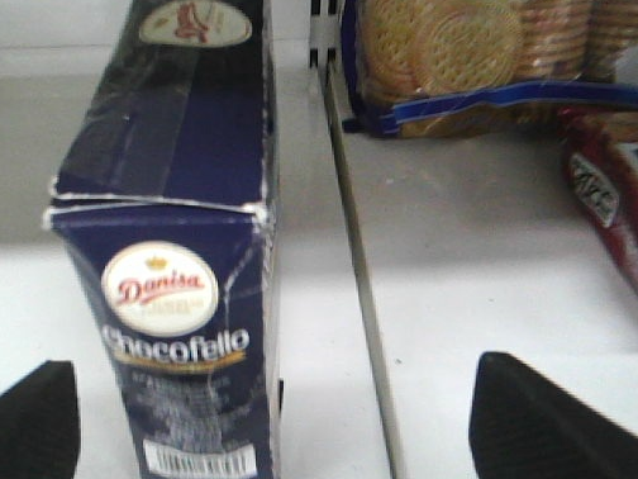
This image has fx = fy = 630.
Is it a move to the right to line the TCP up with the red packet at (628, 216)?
yes
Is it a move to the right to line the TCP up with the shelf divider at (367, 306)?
yes
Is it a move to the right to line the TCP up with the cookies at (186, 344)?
no
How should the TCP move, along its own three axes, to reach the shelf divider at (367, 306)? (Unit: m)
right by 0.040 m, down by 0.046 m, forward by 0.134 m
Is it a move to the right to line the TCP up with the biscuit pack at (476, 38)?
yes
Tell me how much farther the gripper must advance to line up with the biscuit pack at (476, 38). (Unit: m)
about 0.217 m
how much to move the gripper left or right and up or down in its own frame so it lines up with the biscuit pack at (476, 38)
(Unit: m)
right by 0.099 m, up by 0.056 m
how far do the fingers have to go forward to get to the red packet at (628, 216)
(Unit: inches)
about 5.1 in
